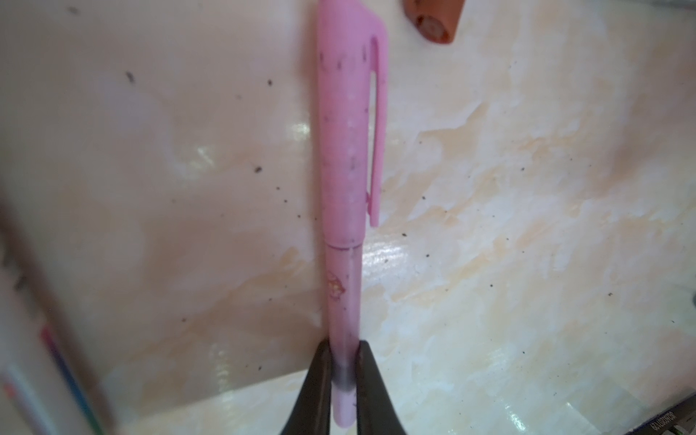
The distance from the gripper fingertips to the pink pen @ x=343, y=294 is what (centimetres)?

2.9 cm

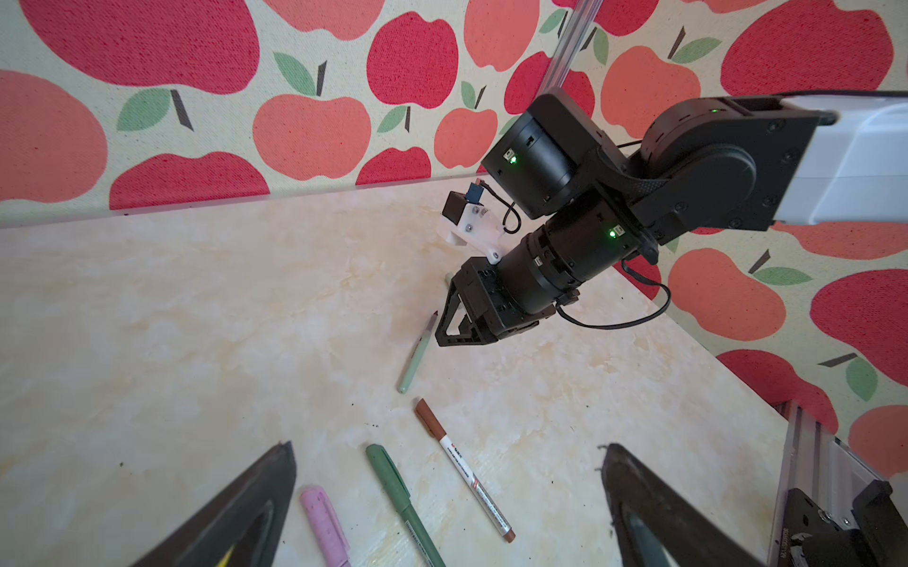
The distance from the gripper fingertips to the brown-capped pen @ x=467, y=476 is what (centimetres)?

25.3 cm

